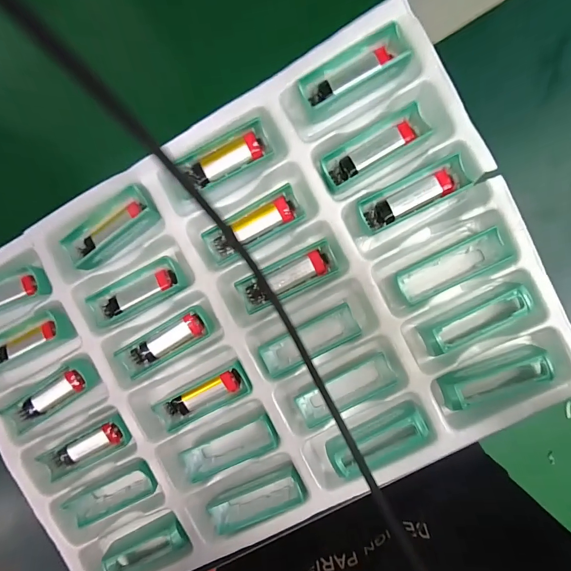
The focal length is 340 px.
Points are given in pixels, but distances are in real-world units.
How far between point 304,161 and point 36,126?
77.3 cm

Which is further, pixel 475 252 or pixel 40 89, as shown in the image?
pixel 40 89

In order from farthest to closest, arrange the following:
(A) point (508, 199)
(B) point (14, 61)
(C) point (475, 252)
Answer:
1. (B) point (14, 61)
2. (C) point (475, 252)
3. (A) point (508, 199)

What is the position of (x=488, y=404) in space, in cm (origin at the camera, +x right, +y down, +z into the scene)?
(16.0, 9.4, 25.6)

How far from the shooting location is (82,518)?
0.275 metres

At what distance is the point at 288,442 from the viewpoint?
262 millimetres

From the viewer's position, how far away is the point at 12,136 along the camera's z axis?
0.736 m

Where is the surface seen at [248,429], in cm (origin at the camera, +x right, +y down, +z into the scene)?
(-3.2, 12.7, 28.5)

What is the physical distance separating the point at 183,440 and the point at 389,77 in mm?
332

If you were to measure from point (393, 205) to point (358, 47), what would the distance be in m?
0.116

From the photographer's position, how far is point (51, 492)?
0.910ft

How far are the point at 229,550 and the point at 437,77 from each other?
0.397 m

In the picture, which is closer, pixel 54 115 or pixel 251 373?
pixel 251 373

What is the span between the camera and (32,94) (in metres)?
0.751

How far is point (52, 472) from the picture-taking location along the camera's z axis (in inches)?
10.98

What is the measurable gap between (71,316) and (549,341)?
38.3 centimetres

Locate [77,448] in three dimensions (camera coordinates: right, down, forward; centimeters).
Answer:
(-17.9, 14.2, 28.2)

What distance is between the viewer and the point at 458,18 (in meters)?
0.295

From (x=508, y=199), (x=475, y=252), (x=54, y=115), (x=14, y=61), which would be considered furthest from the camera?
(x=54, y=115)

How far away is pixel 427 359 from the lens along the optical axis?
0.272 metres

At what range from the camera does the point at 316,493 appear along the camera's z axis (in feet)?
0.838

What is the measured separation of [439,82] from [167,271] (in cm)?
24.6

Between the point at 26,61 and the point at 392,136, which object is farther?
the point at 26,61
